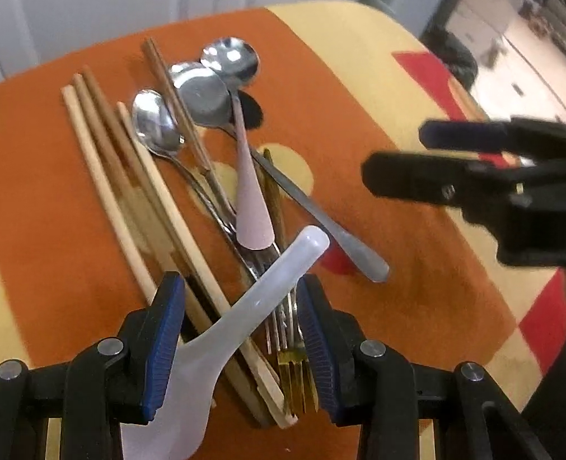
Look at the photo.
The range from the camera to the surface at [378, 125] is 232mm.
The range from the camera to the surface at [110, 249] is 154mm.
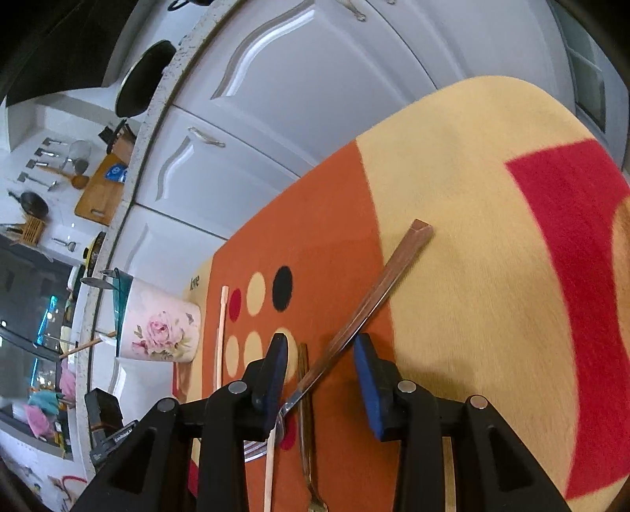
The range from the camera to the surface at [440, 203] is 111mm.
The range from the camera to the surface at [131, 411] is 488mm.
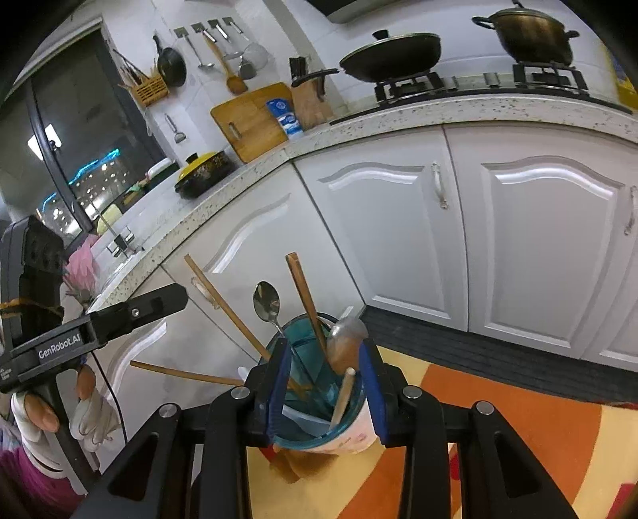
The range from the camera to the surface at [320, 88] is 749mm.
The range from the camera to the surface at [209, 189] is 806mm.
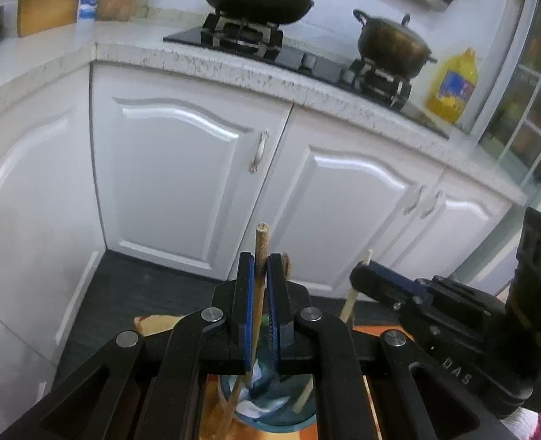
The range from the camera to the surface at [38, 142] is 337mm.
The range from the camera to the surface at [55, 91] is 331mm.
